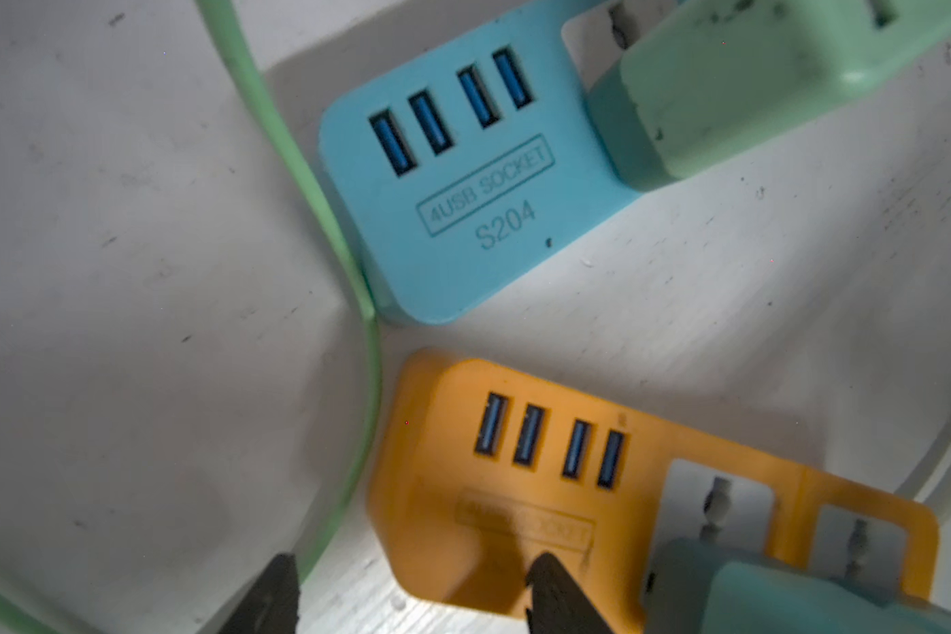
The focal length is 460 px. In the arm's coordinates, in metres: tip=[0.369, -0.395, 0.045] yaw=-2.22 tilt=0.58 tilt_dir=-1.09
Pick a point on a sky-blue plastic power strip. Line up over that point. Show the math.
Sky-blue plastic power strip: at (439, 277)
Where the gripper would land: (412, 575)
Gap right in the image: about 0.005 m
Gap up in the image: about 0.058 m
Image right, in the arm's axes = (cos(yaw), sin(yaw)) = (cos(-2.22), sin(-2.22)) = (-0.605, -0.797)
Image up, in the arm's axes = (-sin(yaw), cos(yaw)) = (0.797, -0.605)
Move = gap right * image right + gap up * image up = 0.005 * (-0.605, -0.797) + 0.058 * (0.797, -0.605) = (0.043, -0.039) m
New position = tip + move = (0.369, -0.395) + (0.043, -0.039) = (0.412, -0.434) m
Length of the move = sqrt(0.043^2 + (-0.039)^2) = 0.058 m
Lined up to begin with (within 0.02 m)? 0.058 >= 0.02, so no
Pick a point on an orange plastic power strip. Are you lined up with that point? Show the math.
Orange plastic power strip: at (432, 454)
Where the gripper would land: (412, 575)
Gap right in the image: about 0.004 m
Gap up in the image: about 0.024 m
Image right, in the arm's axes = (cos(yaw), sin(yaw)) = (cos(-2.22), sin(-2.22)) = (-0.605, -0.797)
Image up, in the arm's axes = (-sin(yaw), cos(yaw)) = (0.797, -0.605)
Move = gap right * image right + gap up * image up = 0.004 * (-0.605, -0.797) + 0.024 * (0.797, -0.605) = (0.017, -0.018) m
New position = tip + move = (0.369, -0.395) + (0.017, -0.018) = (0.386, -0.413) m
Length of the move = sqrt(0.017^2 + (-0.018)^2) = 0.025 m
Lined up (within 0.02 m)? 0.025 >= 0.02, so no
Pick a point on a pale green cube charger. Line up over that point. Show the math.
Pale green cube charger: at (749, 78)
Where the gripper would land: (412, 575)
Gap right in the image: about 0.045 m
Gap up in the image: about 0.084 m
Image right, in the arm's axes = (cos(yaw), sin(yaw)) = (cos(-2.22), sin(-2.22)) = (-0.605, -0.797)
Image up, in the arm's axes = (-sin(yaw), cos(yaw)) = (0.797, -0.605)
Move = gap right * image right + gap up * image up = 0.045 * (-0.605, -0.797) + 0.084 * (0.797, -0.605) = (0.040, -0.087) m
New position = tip + move = (0.369, -0.395) + (0.040, -0.087) = (0.409, -0.482) m
Length of the move = sqrt(0.040^2 + (-0.087)^2) = 0.096 m
Lined up to begin with (within 0.02 m)? 0.096 >= 0.02, so no
